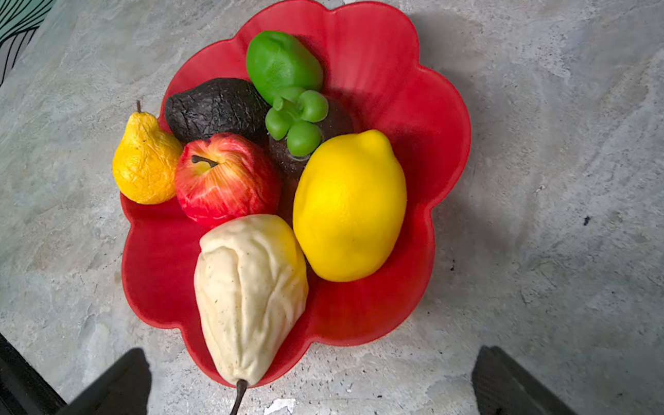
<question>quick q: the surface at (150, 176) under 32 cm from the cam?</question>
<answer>Yes.</answer>
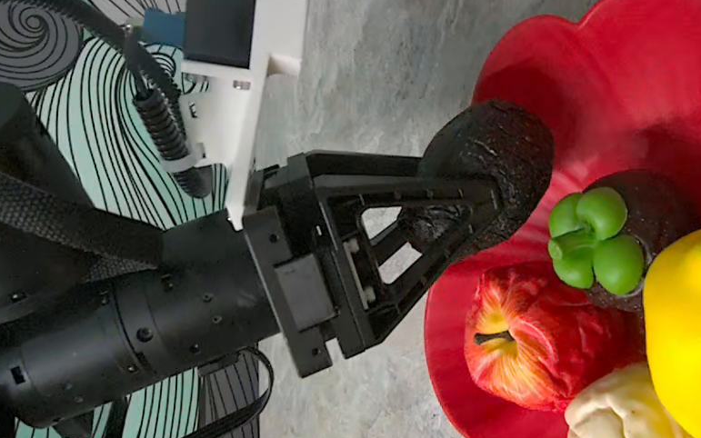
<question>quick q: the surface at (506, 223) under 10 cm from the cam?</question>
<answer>No.</answer>
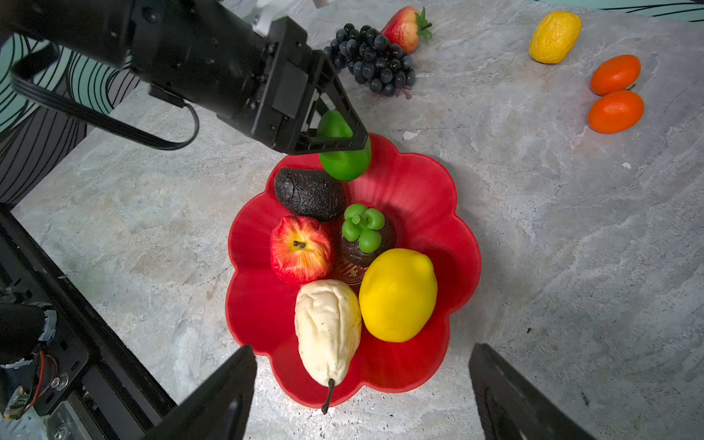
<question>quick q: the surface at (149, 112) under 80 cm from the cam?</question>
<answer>Yes.</answer>
